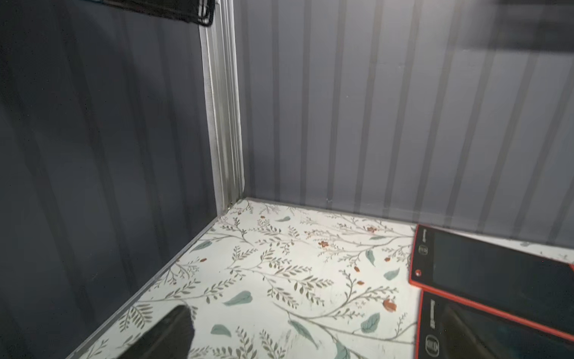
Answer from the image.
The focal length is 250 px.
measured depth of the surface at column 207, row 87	463 mm
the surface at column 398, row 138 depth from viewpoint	424 mm
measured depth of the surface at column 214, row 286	321 mm
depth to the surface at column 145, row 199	373 mm
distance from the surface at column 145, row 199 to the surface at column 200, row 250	99 mm
